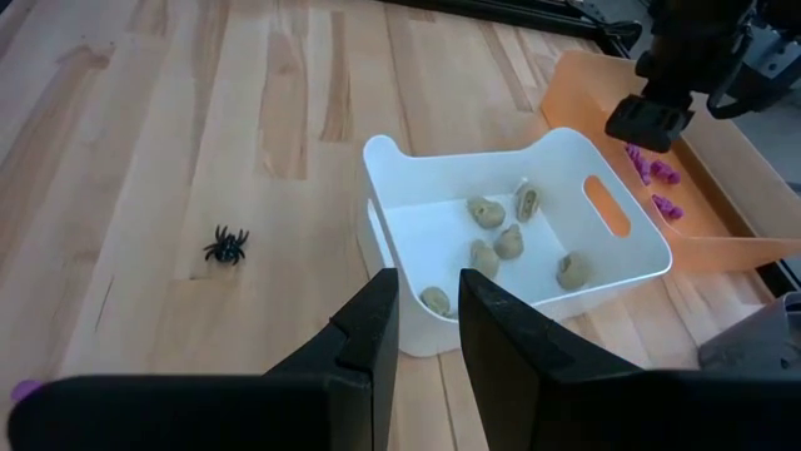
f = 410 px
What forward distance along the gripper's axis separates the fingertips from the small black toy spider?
16.5 centimeters.
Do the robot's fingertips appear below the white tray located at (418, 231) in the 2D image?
Yes.
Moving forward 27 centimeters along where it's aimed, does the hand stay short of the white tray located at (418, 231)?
No.
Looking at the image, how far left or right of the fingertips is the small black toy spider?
13.1 centimeters left.
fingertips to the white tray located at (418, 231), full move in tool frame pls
0.5 centimeters right, 6.6 centimeters down, 21.3 centimeters forward.
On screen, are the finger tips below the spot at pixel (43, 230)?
Yes.
